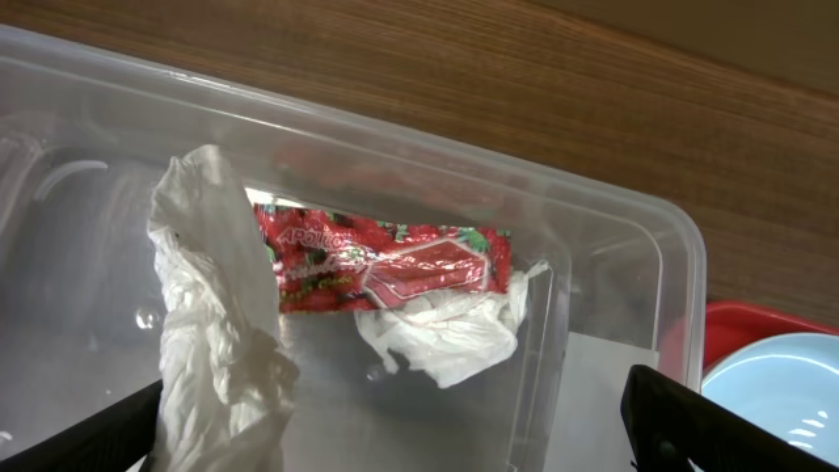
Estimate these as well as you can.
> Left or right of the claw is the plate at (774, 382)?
right
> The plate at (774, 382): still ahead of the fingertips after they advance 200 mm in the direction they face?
no
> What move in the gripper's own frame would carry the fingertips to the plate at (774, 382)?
right by 203 mm, down by 108 mm, forward by 110 mm
